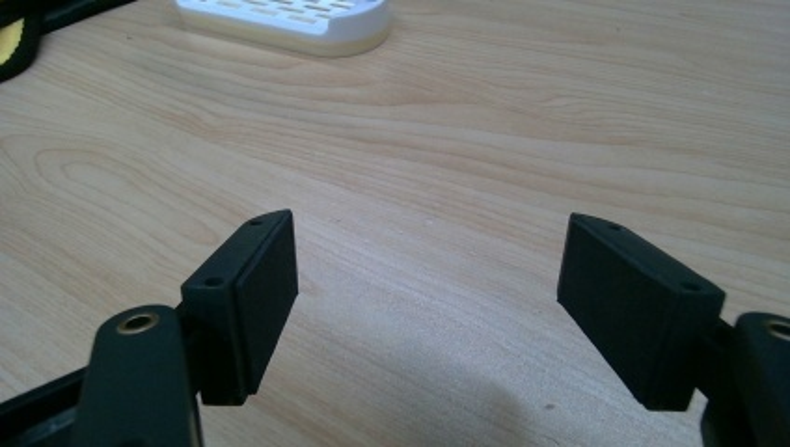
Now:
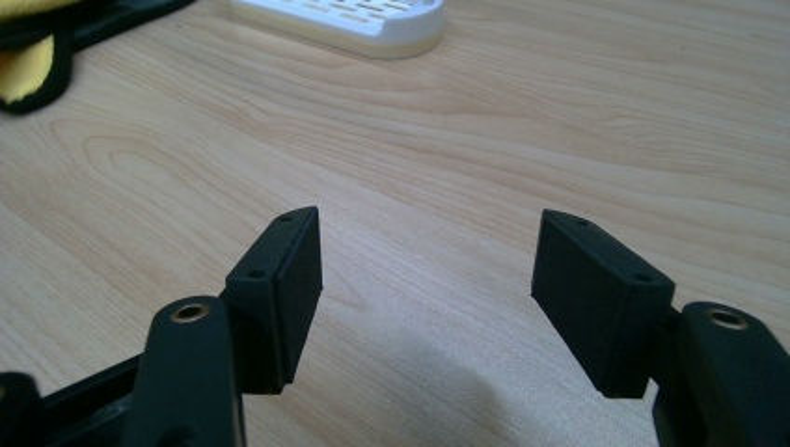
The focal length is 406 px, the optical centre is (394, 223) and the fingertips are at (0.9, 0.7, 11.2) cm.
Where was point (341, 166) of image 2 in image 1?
[292, 161]
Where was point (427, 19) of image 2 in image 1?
[372, 16]
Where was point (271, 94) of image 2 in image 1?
[222, 97]
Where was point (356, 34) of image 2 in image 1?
[304, 34]
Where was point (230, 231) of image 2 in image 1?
[184, 231]
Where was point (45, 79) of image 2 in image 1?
out of view
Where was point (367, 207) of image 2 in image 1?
[318, 198]
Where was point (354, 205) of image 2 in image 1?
[305, 197]
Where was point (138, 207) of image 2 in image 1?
[92, 215]
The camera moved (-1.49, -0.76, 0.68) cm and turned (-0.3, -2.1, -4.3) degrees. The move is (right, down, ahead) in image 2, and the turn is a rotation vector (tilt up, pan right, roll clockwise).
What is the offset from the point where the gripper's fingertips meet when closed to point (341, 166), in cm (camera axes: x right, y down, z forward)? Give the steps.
Same point in image 1: (292, 161)
Lens distortion: small
Without the rotation = (292, 161) rotated by (0.3, 2.1, 4.3) degrees = (313, 152)
Parallax in x = 313 - 341 = -28 px
Pixels from centre = 313 - 394 = -81 px
Depth = (focal length × move right - pixels from centre × move ahead) / parallax = (406 × (-1.49) - (-81) × 0.68) / (-28) = (-604.94 - (-55.08)) / (-28) = -549.86 / (-28) = 19.6 cm
Right of the camera = (x - centre x) × depth / focal length = (341 - 394) × 19.6 / 406 = -2.6 cm
Down from the camera = (y - centre y) × depth / focal length = (166 - 223) × 19.6 / 406 = -2.8 cm
Offset = (right, down, depth) - fingertips = (-2.6, -2.8, 19.6) - (0.9, 0.7, 11.2) = (-3.5, -3.5, 8.4) cm
Between the fingers? no
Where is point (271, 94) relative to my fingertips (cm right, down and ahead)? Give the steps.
Same point in image 1: (222, 97)
Lens distortion: small
Without the rotation = (222, 97) rotated by (0.3, 2.1, 4.3) degrees = (249, 85)
Parallax in x = 249 - 271 = -22 px
Pixels from centre = 249 - 394 = -145 px
Depth = (focal length × move right - pixels from centre × move ahead) / parallax = (406 × (-1.49) - (-145) × 0.68) / (-22) = (-604.94 - (-98.6)) / (-22) = -506.34 / (-22) = 23.0 cm
Right of the camera = (x - centre x) × depth / focal length = (271 - 394) × 23.0 / 406 = -7.0 cm
Down from the camera = (y - centre y) × depth / focal length = (94 - 223) × 23.0 / 406 = -7.3 cm
Offset = (right, down, depth) - fingertips = (-7.0, -7.3, 23.0) - (0.9, 0.7, 11.2) = (-7.9, -8.0, 11.8) cm
Between the fingers? no
